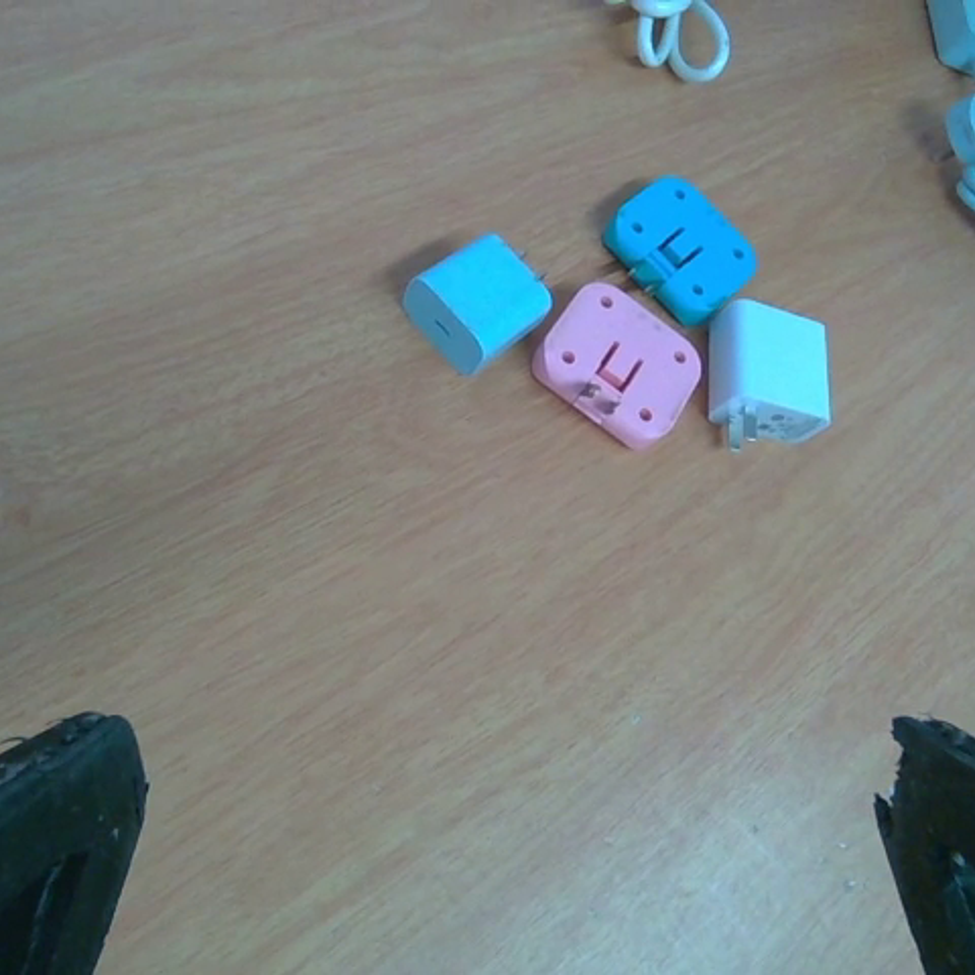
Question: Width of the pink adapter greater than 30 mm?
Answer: Yes

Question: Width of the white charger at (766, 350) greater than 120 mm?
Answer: No

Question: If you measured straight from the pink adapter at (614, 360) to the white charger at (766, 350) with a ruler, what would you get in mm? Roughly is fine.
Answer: Just about 70 mm.

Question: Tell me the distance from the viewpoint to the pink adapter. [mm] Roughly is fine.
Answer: Roughly 334 mm from the viewpoint.

